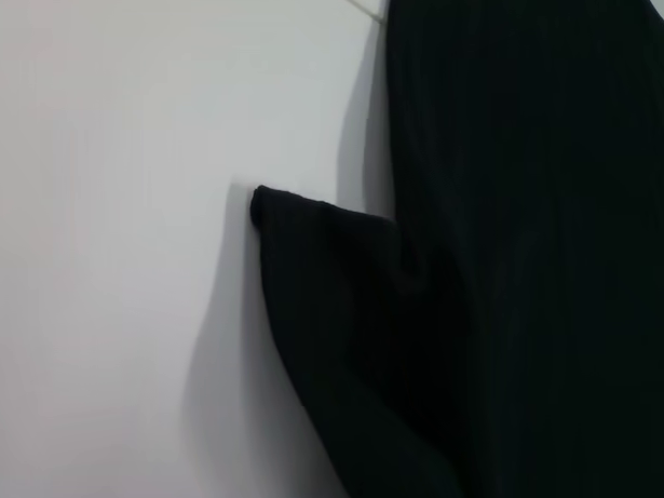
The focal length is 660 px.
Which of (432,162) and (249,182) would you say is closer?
(249,182)

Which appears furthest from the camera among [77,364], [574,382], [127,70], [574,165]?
[574,165]

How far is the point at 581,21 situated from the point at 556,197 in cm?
21.1

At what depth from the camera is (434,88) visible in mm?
344

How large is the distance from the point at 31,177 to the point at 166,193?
4.2 centimetres

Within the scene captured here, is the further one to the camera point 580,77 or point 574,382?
point 580,77

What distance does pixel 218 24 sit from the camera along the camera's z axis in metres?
0.267

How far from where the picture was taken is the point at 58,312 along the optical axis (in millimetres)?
179

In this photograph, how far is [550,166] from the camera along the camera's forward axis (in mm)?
378

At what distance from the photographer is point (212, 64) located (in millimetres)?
255

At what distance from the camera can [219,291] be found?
0.700ft

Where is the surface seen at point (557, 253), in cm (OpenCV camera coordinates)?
(11.6, 0.2, 34.2)

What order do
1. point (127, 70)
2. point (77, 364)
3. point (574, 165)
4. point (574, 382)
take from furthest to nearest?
point (574, 165) > point (574, 382) > point (127, 70) > point (77, 364)

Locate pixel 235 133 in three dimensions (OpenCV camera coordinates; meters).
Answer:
(-0.036, -0.043, 0.247)

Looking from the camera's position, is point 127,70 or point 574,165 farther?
point 574,165

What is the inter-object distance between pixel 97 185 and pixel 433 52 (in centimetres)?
22.0

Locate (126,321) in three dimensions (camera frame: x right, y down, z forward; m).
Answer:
(-0.059, 0.021, 0.190)

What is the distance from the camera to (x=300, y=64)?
28.8cm

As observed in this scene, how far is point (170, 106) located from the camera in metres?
0.233

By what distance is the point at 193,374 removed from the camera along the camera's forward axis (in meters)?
0.196

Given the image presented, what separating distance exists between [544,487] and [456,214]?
0.391 feet

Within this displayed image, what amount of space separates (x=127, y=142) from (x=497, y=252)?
0.576 feet

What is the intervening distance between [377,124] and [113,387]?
6.95 inches
